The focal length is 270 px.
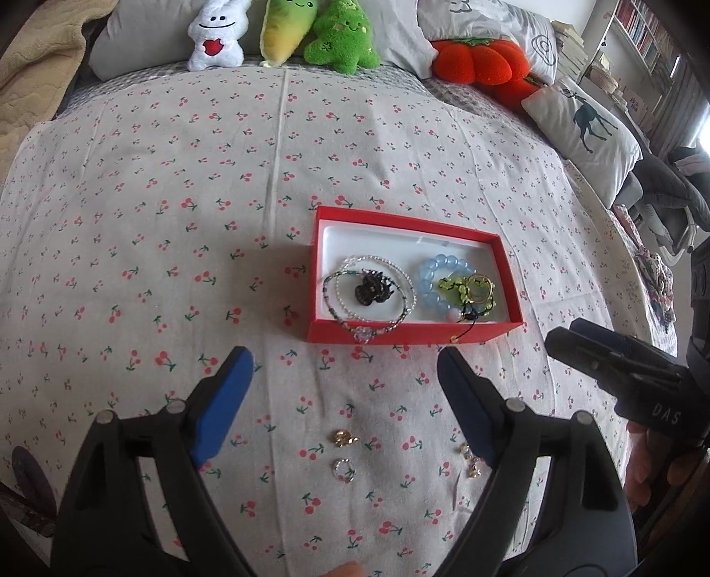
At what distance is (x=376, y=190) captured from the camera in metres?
0.291

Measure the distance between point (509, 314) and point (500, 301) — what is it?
1.5 cm

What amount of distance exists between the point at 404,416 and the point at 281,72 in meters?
0.484

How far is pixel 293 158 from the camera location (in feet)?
0.966

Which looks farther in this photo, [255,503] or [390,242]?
[390,242]

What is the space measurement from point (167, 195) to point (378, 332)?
0.806 feet

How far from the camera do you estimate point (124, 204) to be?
21.6cm

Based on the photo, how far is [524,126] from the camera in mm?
559

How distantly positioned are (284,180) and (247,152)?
71 mm

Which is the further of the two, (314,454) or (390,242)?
(390,242)

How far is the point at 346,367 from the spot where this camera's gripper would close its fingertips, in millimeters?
84

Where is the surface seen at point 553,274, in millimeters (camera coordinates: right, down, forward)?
(307, -7, 312)

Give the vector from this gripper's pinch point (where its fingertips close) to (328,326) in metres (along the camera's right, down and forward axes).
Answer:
(-0.009, -0.004, 0.044)

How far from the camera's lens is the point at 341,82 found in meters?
0.349

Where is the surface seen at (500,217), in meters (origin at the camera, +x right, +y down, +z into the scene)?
(0.228, -0.090, 0.341)

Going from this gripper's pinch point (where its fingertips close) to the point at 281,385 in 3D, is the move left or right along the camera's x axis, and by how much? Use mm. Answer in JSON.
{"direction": "left", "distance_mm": 45}

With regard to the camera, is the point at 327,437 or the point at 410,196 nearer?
the point at 327,437

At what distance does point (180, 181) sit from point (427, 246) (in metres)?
0.261

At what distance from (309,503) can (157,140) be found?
41.3cm

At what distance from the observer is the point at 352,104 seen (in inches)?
12.98

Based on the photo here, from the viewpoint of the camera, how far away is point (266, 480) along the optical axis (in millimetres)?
148

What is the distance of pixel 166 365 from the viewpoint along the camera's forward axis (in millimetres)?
166

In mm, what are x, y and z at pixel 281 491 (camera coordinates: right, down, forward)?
(-43, 148, 146)

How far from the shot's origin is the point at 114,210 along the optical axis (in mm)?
212

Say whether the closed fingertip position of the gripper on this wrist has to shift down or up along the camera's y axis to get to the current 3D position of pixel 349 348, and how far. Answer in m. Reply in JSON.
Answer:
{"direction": "down", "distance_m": 0.021}

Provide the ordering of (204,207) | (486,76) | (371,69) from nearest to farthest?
(204,207)
(371,69)
(486,76)

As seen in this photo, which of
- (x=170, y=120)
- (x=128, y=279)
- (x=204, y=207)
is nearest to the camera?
(x=128, y=279)
